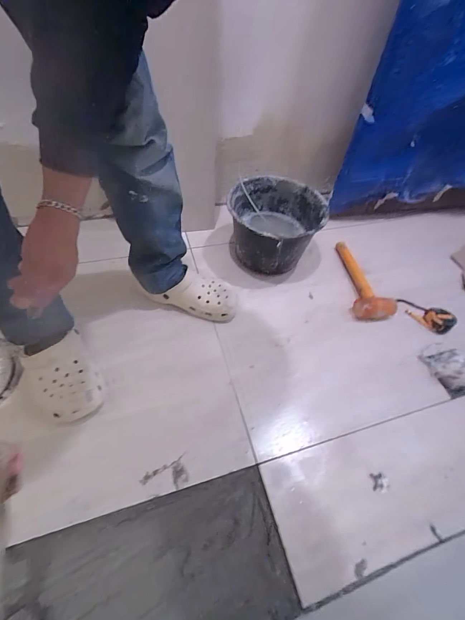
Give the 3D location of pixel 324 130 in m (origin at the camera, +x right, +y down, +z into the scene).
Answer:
(0.305, -0.598, 0.958)

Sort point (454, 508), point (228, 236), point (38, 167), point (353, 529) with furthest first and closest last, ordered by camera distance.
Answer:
point (228, 236) → point (38, 167) → point (454, 508) → point (353, 529)

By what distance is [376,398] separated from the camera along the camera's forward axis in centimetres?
67.2

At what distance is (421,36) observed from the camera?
69.6 cm

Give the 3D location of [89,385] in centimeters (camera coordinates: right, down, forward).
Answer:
(-26.8, 14.1, 53.8)

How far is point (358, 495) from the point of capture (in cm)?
51.0

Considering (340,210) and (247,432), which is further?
(340,210)

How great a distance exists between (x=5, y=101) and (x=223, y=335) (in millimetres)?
700

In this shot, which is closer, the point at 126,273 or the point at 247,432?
the point at 247,432

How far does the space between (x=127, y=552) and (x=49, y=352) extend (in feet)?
1.21

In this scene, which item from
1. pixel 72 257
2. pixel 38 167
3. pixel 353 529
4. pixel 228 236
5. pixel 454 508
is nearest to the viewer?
pixel 72 257

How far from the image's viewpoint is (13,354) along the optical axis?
0.62 meters

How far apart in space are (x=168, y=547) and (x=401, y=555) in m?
0.37

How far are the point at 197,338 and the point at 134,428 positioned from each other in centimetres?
23.3

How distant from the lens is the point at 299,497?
51.0 centimetres

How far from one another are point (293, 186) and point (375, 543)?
823 millimetres

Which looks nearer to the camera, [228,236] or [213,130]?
[213,130]

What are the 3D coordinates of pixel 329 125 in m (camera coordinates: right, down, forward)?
(0.318, -0.606, 0.946)

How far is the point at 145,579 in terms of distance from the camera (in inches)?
16.97

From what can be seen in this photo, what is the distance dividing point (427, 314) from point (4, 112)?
3.741ft

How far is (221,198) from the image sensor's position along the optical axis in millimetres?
903

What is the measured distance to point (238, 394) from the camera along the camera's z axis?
613 mm

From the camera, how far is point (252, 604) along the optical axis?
0.42m
